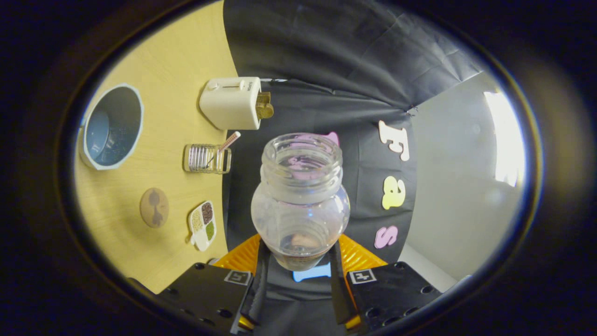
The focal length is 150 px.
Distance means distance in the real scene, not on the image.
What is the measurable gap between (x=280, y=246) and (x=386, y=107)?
133.4cm

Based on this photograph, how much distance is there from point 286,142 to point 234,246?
2.659 feet

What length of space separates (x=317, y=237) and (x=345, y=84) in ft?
3.440

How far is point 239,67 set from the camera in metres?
0.604

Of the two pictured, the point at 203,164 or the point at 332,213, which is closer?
the point at 332,213

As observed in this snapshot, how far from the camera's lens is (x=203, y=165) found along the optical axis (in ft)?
1.024

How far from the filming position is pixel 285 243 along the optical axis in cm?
8.5

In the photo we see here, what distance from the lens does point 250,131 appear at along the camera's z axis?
2.663ft

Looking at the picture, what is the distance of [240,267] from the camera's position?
0.078 m

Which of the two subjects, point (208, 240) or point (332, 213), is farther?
point (208, 240)

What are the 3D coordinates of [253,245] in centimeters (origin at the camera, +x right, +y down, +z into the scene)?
(-4.0, 6.8, 10.9)

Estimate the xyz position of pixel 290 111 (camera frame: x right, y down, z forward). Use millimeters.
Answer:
(-76, -442, 880)

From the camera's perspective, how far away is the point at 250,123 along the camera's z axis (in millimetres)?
452

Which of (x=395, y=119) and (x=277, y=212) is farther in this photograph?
(x=395, y=119)

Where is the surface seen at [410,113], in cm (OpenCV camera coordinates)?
(105.3, -67.2, 110.2)

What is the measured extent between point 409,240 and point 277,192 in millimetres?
1667

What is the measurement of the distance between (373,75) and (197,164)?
1009 mm

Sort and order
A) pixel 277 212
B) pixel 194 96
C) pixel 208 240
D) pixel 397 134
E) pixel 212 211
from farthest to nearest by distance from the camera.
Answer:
1. pixel 397 134
2. pixel 212 211
3. pixel 208 240
4. pixel 194 96
5. pixel 277 212

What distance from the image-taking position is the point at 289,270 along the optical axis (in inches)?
26.84

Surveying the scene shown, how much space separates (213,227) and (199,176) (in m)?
0.198

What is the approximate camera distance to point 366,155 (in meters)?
0.883

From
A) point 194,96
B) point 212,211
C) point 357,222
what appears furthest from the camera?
point 357,222

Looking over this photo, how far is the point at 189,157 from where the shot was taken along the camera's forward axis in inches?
11.38
